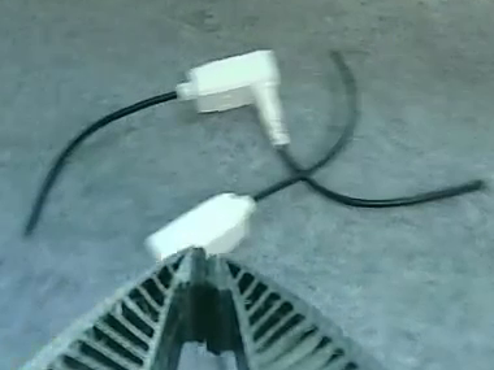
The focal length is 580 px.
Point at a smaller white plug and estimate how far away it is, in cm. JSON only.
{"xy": [202, 223], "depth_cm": 29.9}
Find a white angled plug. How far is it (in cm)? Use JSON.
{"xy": [229, 85], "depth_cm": 35.0}
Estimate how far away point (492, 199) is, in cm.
32.8
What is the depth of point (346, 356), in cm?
9.1
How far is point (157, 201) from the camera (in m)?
0.335
